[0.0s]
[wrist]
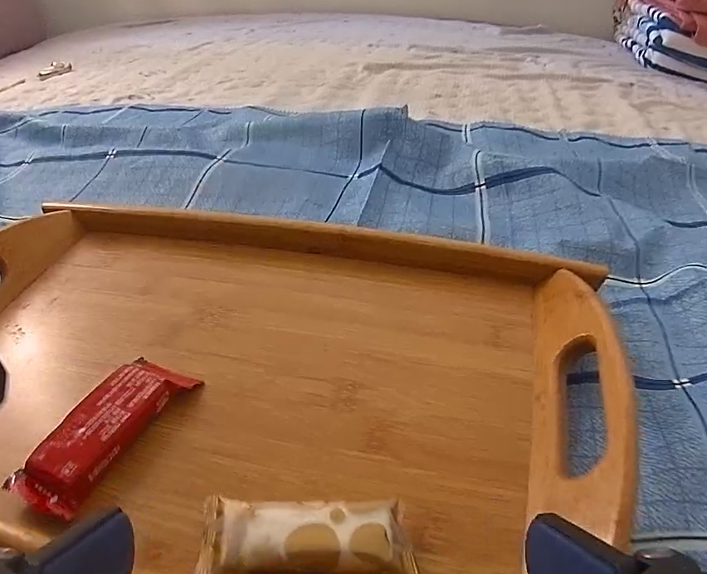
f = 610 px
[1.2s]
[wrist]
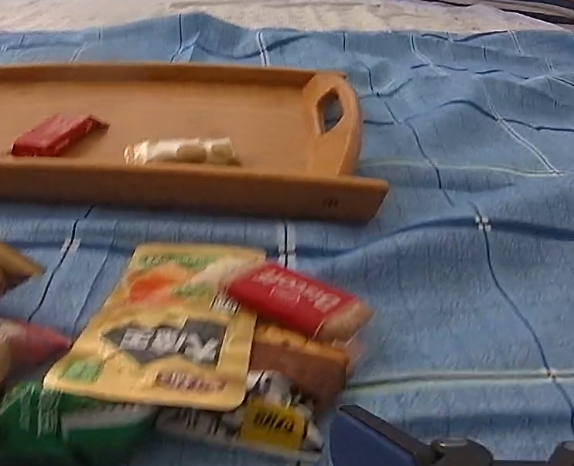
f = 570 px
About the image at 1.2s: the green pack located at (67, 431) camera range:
0.152 meters
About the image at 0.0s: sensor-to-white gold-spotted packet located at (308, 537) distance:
0.186 meters
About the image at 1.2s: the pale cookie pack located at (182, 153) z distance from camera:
0.339 meters
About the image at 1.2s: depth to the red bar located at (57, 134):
0.356 meters
